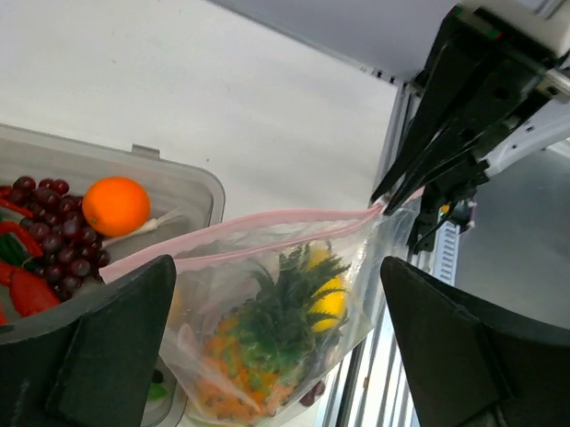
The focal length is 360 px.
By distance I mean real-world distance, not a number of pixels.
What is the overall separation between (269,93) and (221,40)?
0.452 feet

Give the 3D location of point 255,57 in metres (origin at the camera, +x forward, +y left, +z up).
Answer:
(0.664, 0.054, 0.288)

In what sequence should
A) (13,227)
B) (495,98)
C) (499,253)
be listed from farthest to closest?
(499,253) > (13,227) > (495,98)

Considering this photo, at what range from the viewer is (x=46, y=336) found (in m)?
0.069

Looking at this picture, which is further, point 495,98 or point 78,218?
point 78,218

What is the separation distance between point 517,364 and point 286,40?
73.6 centimetres

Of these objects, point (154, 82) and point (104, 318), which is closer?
point (104, 318)

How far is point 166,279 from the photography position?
0.445ft

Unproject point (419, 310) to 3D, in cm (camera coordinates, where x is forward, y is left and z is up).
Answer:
(11.0, -4.2, -3.0)

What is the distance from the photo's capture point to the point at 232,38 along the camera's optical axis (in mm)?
669

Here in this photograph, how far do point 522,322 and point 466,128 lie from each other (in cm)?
16.2

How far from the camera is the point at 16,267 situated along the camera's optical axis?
37.8 cm

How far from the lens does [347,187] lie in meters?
0.604

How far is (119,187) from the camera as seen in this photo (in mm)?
429

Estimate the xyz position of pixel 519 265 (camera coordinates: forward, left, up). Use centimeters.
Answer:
(62.6, -41.4, -9.2)

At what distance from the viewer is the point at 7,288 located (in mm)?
369

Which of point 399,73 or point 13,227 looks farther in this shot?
point 399,73

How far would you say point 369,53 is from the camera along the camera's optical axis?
2.557ft

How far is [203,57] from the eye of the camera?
0.634 metres

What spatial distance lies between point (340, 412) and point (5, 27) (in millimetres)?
757

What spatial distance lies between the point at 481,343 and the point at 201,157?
1.722ft

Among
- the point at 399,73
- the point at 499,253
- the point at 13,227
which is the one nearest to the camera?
the point at 13,227

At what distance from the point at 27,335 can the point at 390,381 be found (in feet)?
1.699
